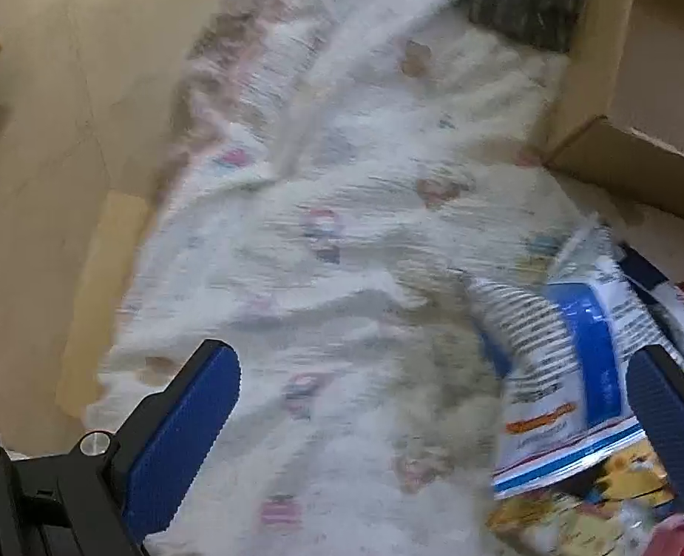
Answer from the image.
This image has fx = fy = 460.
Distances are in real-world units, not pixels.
need distance the spot at x=122, y=412 to the spot at x=106, y=110 Answer: 946 mm
need distance the spot at x=313, y=89 to the spot at x=331, y=468 Answer: 217 mm
need distance the spot at x=615, y=322 to the spot at x=612, y=496 Answer: 80 mm
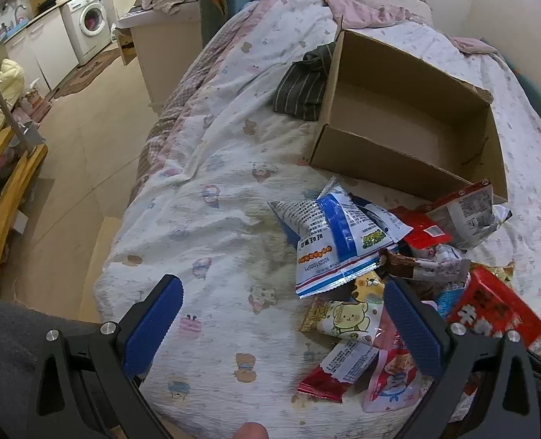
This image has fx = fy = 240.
need distance the spot at x=384, y=213 to the spot at x=270, y=327 Answer: 157 mm
need distance the spot at x=326, y=115 to the spot at x=126, y=329 Answer: 230 mm
need distance the spot at x=447, y=267 to the spot at x=157, y=273 Answer: 272 mm
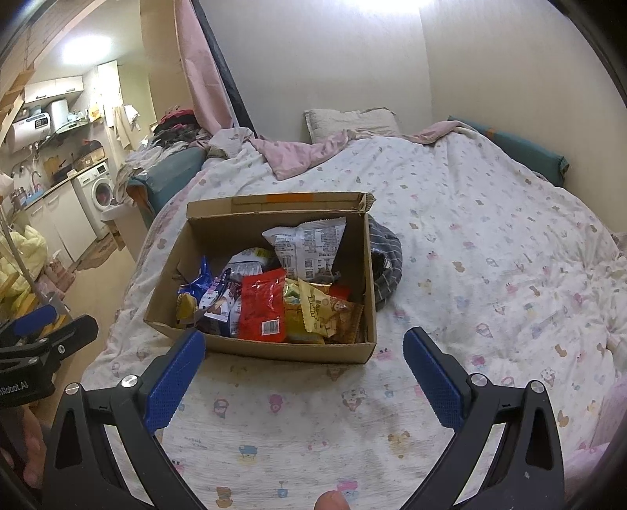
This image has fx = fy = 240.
need distance the spot at x=304, y=235 to the spot at x=508, y=255 Answer: 413 mm
need distance the spot at x=395, y=231 to the spot at x=434, y=324 Answer: 236 mm
need distance the spot at x=321, y=223 to the spot at x=162, y=412 Answer: 299 mm
